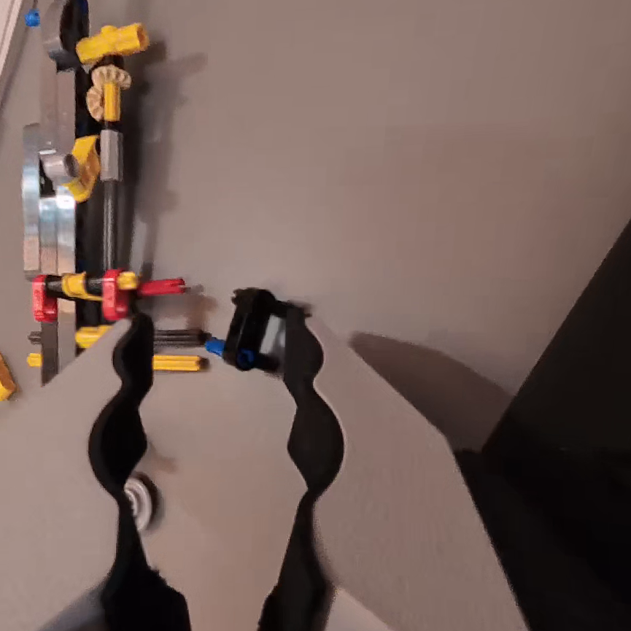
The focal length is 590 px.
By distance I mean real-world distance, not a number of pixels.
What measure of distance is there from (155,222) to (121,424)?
4.72 inches

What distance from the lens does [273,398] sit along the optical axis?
0.560 feet

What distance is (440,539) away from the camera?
0.080m

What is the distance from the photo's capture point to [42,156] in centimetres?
20.1

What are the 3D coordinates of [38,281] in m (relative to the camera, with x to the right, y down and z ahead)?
(-0.090, -0.010, 0.179)

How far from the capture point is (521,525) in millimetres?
84

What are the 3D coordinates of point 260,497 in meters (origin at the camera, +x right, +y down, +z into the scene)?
(-0.017, 0.054, 0.166)

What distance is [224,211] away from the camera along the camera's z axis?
0.191 metres

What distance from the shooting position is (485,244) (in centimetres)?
15.5

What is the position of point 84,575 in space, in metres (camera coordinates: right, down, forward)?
(-0.029, 0.033, 0.066)

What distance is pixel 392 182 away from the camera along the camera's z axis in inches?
6.63

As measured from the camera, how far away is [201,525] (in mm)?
173

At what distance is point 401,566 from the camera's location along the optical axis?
75 millimetres
